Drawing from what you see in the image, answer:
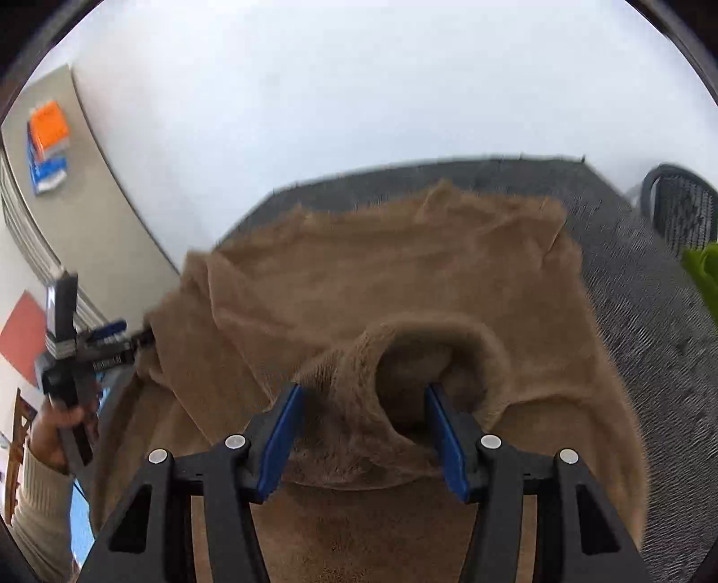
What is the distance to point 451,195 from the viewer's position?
308 mm

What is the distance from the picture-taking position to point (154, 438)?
18.0 cm

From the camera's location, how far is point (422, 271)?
0.784ft

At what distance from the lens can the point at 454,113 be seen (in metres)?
0.451

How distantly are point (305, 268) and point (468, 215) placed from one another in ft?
0.638

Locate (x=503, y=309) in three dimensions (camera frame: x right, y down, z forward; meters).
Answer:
(0.104, -0.003, 0.183)

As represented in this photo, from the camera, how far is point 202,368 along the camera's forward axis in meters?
0.212

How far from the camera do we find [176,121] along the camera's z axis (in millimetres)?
548

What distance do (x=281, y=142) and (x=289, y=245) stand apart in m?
0.436

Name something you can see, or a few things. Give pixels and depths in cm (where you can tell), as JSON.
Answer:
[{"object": "green plant", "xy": [705, 274]}, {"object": "black mesh chair", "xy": [682, 211]}, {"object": "garment", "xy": [404, 269], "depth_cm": 24.8}, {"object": "table", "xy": [650, 314]}]

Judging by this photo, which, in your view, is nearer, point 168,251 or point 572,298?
point 572,298

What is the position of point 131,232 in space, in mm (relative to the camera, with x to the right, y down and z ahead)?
(-1005, -353, 854)

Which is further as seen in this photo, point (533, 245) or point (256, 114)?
point (256, 114)

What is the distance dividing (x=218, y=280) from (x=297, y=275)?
88 millimetres

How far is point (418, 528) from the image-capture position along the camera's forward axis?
0.106 metres

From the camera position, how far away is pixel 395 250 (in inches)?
10.85

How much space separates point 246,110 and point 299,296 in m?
0.620

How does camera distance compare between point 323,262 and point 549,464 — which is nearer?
point 549,464
